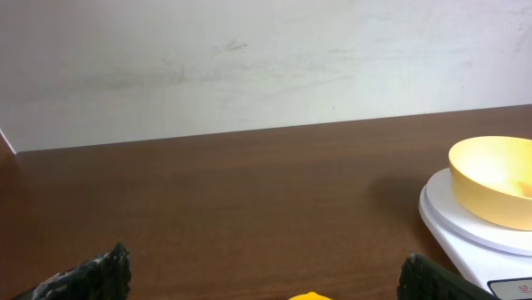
<question>Imagine arms parked at each side of the frame. Which arm, left or right, would need to stretch more to reach the bowl seen at <503, 167>?
A. right
B. left</question>
<answer>B. left</answer>
<question>Suppose a fan blew on the scale seen at <503, 257> from the side that faces away from the centre of the picture. Which way would it get pushed, left or right?
A. left
B. right</question>
<answer>A. left</answer>
